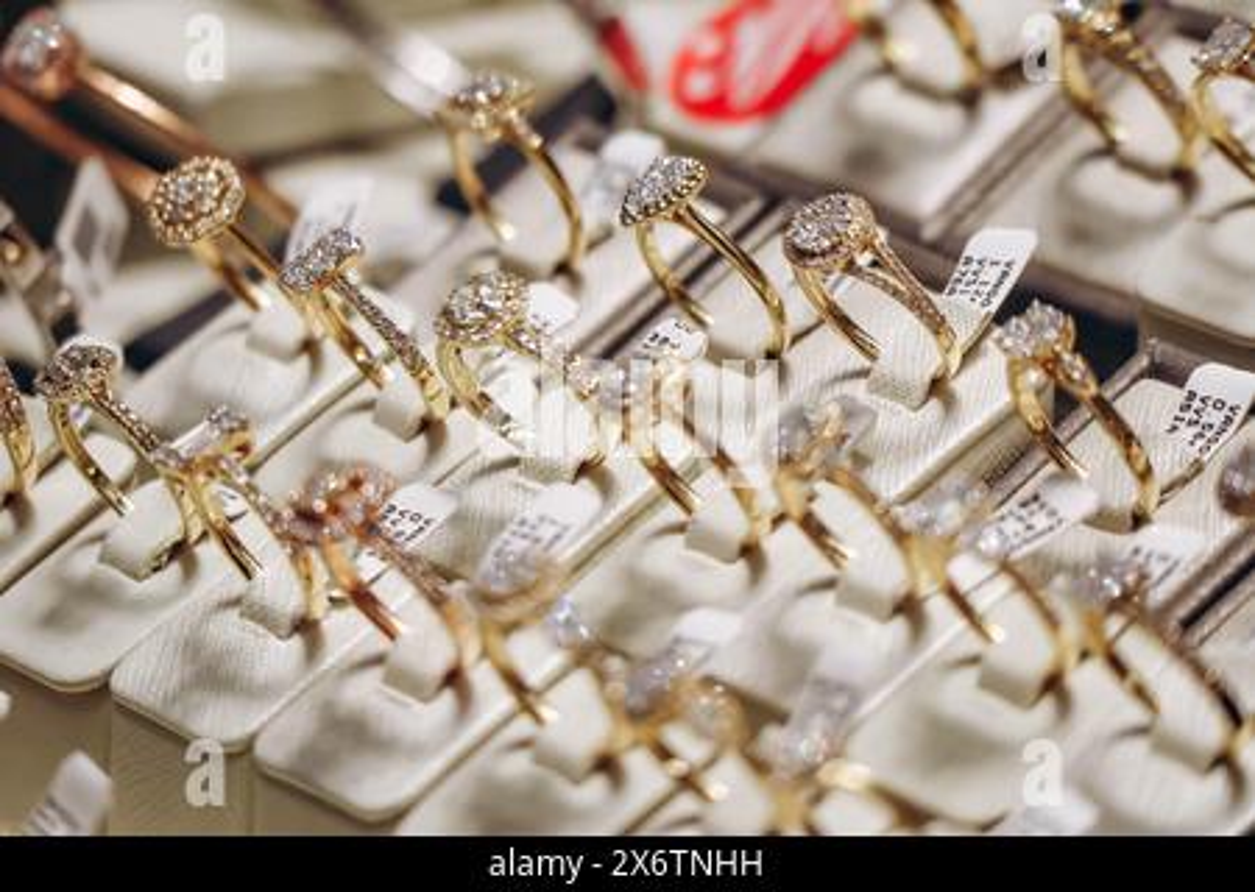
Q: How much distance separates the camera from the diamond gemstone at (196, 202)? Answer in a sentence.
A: That's 47.5 centimetres.
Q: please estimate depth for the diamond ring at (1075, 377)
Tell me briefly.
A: 43.6 centimetres or so.
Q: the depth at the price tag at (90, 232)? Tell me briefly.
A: About 50.7 centimetres.
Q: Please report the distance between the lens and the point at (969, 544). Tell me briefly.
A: Close to 42.6 centimetres.
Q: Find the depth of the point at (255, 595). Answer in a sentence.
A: That's 44.6 centimetres.
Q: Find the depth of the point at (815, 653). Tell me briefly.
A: Estimated at 43.1 centimetres.
